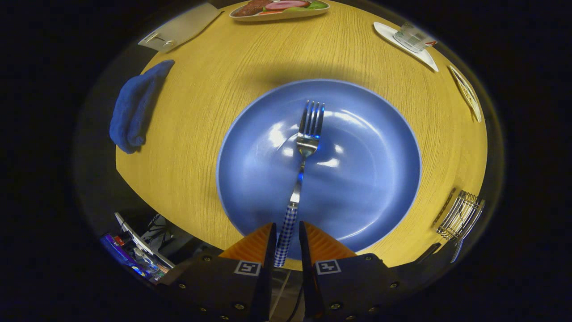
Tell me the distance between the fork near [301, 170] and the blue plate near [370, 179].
7.5 centimeters
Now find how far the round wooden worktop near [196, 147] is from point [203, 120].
4.0 centimeters
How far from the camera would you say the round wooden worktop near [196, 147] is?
15.7 centimeters
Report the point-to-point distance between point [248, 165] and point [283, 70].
12.8 centimeters
